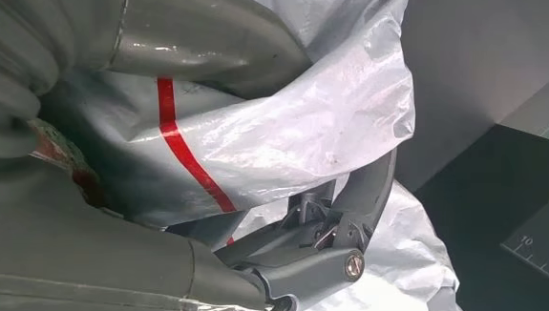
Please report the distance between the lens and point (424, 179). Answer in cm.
35.8 cm.

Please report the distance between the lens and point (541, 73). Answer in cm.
38.1 cm.

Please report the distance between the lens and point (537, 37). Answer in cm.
36.6 cm.

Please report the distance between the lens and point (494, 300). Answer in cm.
23.1 cm.

